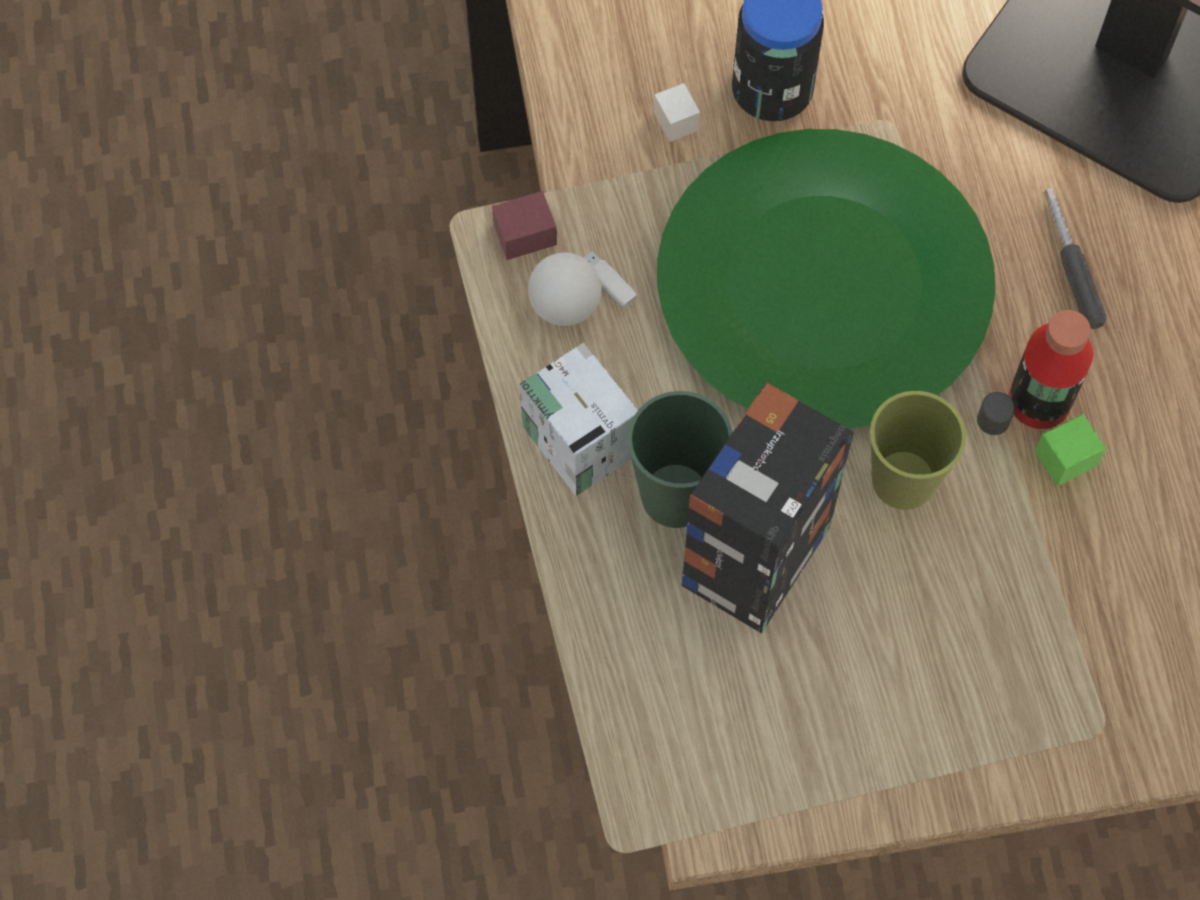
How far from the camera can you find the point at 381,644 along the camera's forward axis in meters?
2.568

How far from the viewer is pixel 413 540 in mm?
2617

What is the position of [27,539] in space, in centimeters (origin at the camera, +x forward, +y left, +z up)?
(261.8, 64.5, -10.1)

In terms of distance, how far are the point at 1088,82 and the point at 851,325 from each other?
297 millimetres

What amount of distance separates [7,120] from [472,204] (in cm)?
58.2

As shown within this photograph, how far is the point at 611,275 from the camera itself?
182.1 centimetres

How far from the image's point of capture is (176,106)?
9.329 feet

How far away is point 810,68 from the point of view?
71.98 inches

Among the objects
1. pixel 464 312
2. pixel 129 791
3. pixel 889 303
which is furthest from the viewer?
pixel 464 312

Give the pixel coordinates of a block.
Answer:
(676, 112)

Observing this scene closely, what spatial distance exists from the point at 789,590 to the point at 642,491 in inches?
5.28

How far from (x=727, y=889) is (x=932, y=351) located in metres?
0.869

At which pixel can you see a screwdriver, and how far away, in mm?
(1076, 268), 1815 mm

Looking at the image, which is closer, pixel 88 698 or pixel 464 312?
pixel 88 698

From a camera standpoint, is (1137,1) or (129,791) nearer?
(1137,1)

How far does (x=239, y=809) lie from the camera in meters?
2.494

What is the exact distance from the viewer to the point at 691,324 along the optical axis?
179.9 centimetres

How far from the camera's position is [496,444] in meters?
2.664

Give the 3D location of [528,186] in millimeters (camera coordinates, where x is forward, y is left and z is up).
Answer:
(2799, 86, 317)
